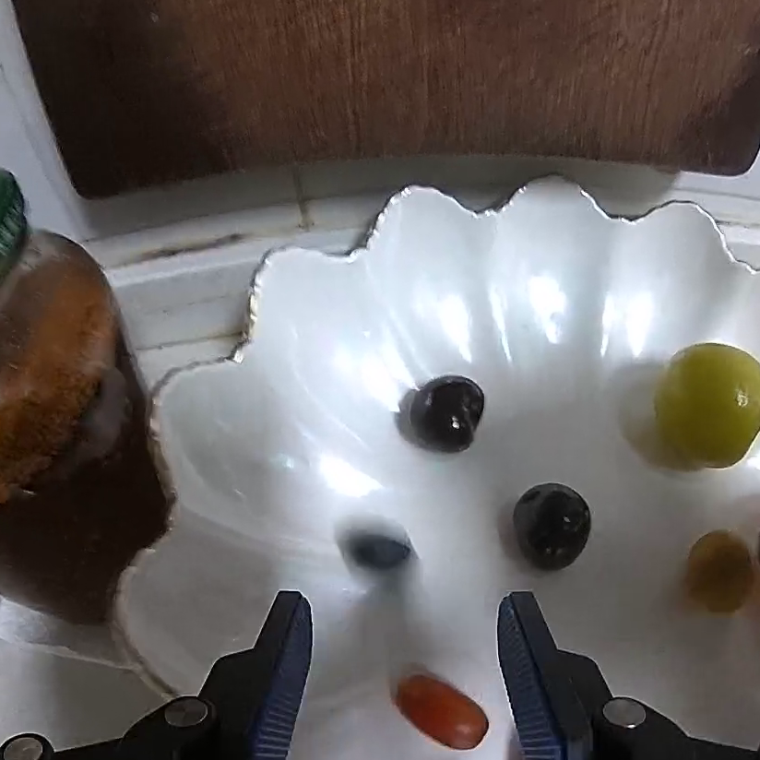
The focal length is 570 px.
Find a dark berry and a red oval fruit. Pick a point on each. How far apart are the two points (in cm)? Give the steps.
Dark berry: at (551, 516), depth ≈ 17.8 cm
Red oval fruit: at (433, 707), depth ≈ 15.7 cm
Offset in the image plane ≈ 6.7 cm
Depth offset = 17.8 - 15.7 = 2.1 cm
Total distance = √(offset in the image plane² + depth offset²) = √(6.7² + 2.1²) = 7.0 cm
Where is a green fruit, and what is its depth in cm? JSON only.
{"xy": [715, 396], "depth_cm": 18.2}
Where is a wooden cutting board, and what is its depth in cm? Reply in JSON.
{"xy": [223, 0], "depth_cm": 12.1}
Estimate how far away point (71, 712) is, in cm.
17.3
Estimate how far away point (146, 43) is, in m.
0.127
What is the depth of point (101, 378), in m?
0.129
